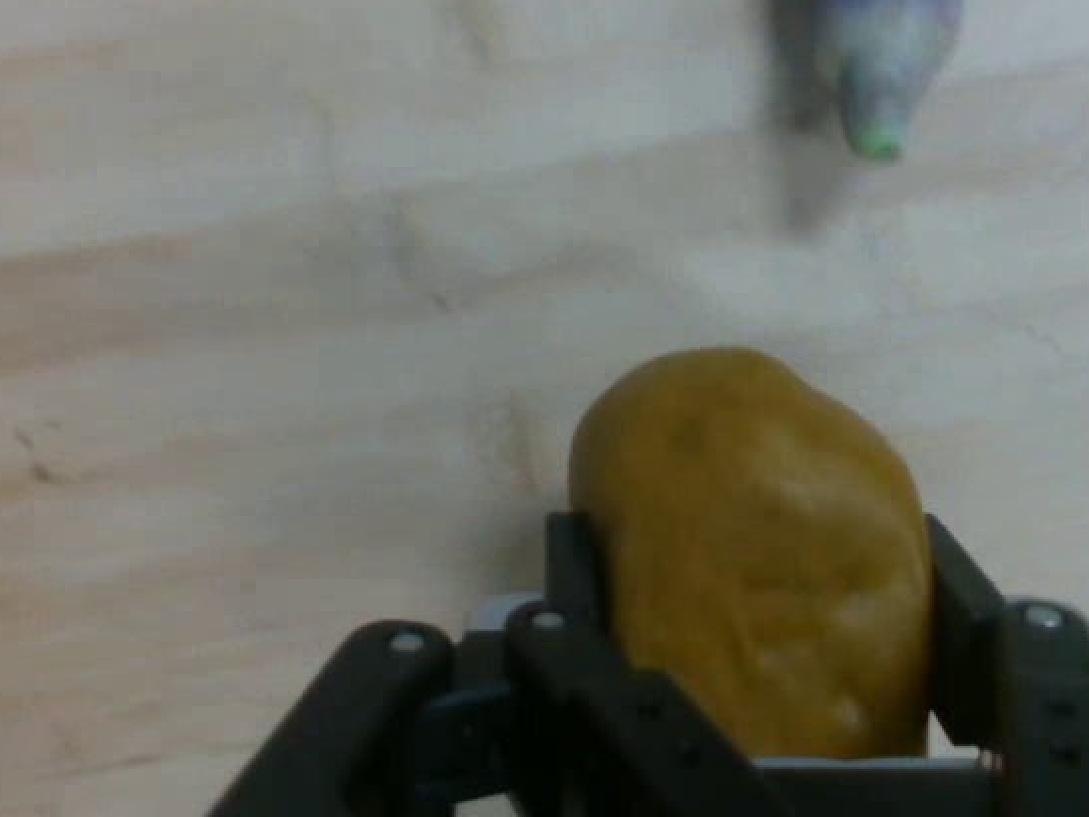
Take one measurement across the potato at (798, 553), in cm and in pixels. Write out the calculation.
Actual span ≈ 4.2 cm
Opposite edges: (605, 553), (929, 553)
Apparent span = 929 - 605 = 324 px
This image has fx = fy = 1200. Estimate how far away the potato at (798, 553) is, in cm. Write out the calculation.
Distance = focal length * actual span / apparent span = 1200 * 4.2 / 324 = 15.6 cm
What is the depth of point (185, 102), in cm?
26.4
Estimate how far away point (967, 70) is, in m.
0.26
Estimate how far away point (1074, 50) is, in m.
0.26
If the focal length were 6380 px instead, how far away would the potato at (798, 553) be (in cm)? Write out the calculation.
Distance = focal length * actual span / apparent span = 6380 * 4.2 / 324 = 82.7 cm
